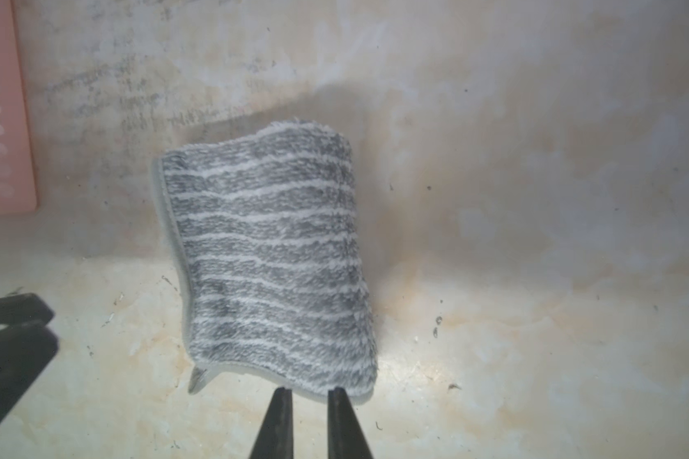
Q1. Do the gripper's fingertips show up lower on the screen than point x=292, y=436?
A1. No

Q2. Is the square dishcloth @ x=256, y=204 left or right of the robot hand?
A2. Left

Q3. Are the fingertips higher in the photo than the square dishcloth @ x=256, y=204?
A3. No

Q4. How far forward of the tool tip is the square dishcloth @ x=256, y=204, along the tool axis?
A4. 6.4 cm

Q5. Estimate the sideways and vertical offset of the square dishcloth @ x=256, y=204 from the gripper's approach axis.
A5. Left by 3.2 cm, up by 3.7 cm

